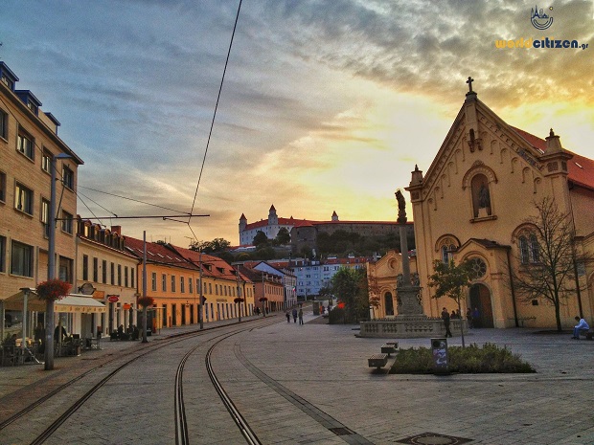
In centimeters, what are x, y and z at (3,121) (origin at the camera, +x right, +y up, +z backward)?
(-1361, 471, -2380)

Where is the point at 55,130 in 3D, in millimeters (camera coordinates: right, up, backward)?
(-14453, 5495, -30672)

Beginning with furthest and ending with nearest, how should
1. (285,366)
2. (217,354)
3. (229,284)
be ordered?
(229,284), (217,354), (285,366)

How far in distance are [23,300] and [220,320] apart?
48974mm

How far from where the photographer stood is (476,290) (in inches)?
1479

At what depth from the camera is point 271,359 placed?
63.5ft

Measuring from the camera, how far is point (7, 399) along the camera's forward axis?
38.4 feet

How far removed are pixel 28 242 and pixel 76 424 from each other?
19445 millimetres

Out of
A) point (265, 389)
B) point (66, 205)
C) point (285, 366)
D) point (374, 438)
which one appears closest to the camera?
point (374, 438)

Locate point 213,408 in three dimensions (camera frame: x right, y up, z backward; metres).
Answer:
(-1.61, -3.58, -9.88)

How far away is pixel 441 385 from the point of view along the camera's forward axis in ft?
39.2

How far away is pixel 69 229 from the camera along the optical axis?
3269 centimetres

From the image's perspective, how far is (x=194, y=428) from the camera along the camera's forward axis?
8.26 m

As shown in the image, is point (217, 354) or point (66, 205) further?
point (66, 205)

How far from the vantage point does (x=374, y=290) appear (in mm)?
49625

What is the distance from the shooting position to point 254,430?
26.3 ft

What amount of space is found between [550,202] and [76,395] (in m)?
32.9

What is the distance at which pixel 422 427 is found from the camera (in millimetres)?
7953

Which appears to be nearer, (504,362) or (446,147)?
(504,362)

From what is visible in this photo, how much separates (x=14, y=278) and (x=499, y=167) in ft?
107

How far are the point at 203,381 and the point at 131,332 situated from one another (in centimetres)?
2308

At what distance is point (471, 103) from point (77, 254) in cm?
3114

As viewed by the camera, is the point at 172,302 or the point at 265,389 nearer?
the point at 265,389
